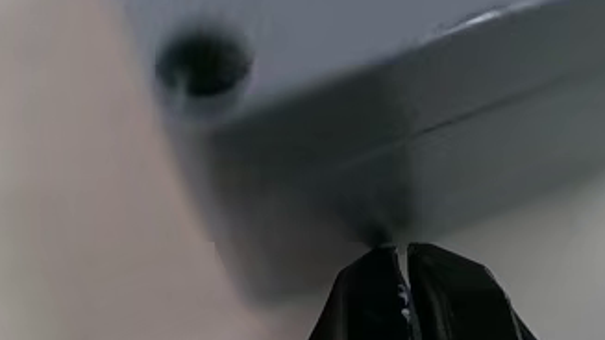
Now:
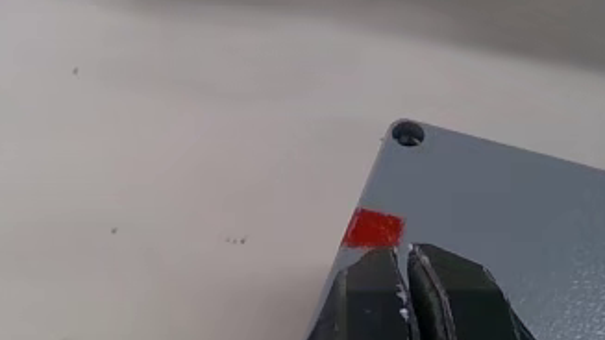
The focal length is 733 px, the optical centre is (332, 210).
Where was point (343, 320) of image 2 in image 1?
on the gripper
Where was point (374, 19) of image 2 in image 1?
out of view
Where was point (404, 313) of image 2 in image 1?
on the gripper
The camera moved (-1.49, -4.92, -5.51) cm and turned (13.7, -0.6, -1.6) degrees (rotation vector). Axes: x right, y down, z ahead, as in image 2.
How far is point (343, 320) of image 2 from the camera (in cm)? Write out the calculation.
Match in image 1: it moves with the camera, so can't triangulate
Depth ≈ 7.3 cm
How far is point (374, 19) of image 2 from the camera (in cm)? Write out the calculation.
Match in image 1: out of view, so can't triangulate
Depth ≈ 26.7 cm
